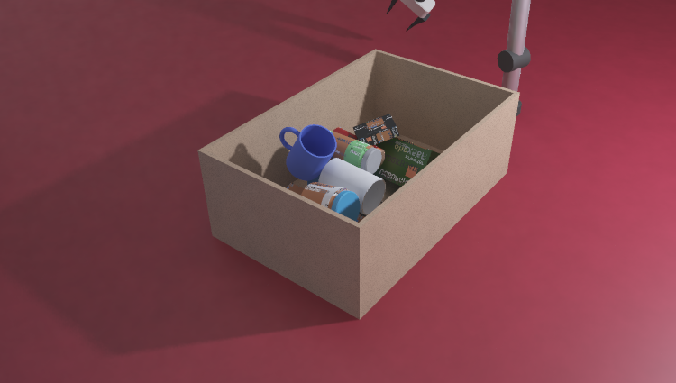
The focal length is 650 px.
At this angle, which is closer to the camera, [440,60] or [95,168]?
[95,168]

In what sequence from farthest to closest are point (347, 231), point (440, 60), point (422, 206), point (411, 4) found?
1. point (440, 60)
2. point (411, 4)
3. point (422, 206)
4. point (347, 231)

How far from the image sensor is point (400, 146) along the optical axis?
1.499 metres

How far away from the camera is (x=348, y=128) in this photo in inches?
66.18

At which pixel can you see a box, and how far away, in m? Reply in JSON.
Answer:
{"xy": [377, 130], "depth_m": 1.471}

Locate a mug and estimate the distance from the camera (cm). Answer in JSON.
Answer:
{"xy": [313, 143], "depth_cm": 138.6}

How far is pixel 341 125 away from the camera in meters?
1.650

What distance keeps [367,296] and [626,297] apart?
0.501 m

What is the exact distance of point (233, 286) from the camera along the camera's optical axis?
1295 millimetres

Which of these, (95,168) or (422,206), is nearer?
(422,206)

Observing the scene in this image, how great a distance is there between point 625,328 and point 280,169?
0.791 m

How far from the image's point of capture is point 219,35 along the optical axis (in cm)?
231.2

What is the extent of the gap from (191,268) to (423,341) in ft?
1.623

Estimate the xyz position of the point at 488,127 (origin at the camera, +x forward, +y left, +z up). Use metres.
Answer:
(1.384, -0.319, 0.136)

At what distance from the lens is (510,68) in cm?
171.5

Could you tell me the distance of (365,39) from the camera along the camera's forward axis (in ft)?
7.426

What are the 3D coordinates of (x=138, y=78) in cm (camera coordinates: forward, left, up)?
(204.5, 62.6, 35.3)

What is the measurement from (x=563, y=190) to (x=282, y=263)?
69.7 centimetres

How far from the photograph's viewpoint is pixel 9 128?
1810mm

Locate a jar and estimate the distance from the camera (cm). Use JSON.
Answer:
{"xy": [357, 153], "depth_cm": 136.8}
